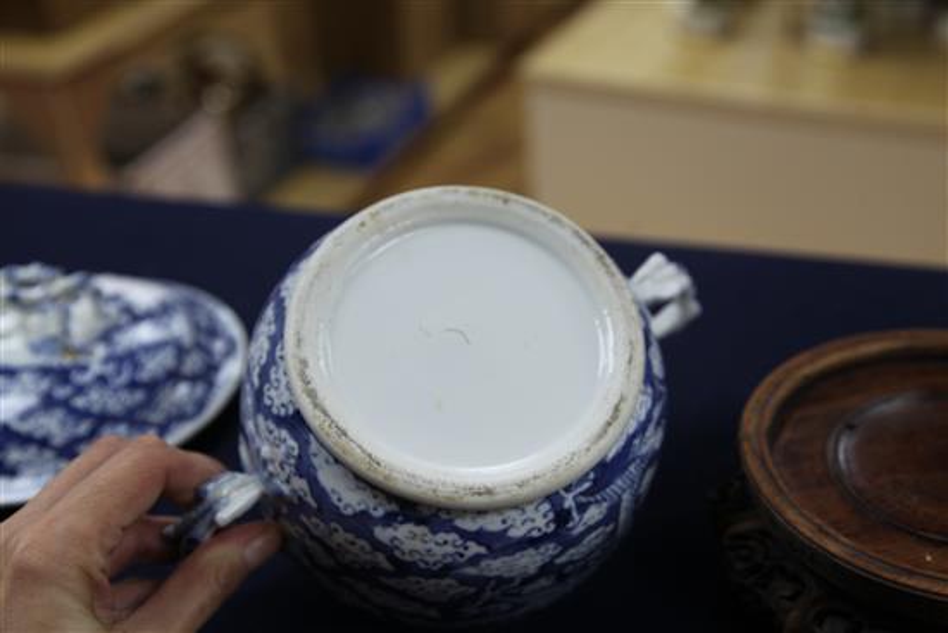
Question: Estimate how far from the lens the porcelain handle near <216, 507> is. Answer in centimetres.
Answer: That's 62.6 centimetres.

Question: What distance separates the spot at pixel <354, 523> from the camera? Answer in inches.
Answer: Estimated at 23.2 inches.

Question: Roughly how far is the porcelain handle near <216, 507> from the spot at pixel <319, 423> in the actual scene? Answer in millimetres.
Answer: Roughly 71 millimetres.

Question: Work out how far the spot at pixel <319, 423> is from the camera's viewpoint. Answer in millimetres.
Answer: I'd say 584 millimetres.

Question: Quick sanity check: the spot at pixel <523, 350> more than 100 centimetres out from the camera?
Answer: No.

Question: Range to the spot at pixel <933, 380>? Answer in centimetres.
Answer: It's about 67.8 centimetres away.

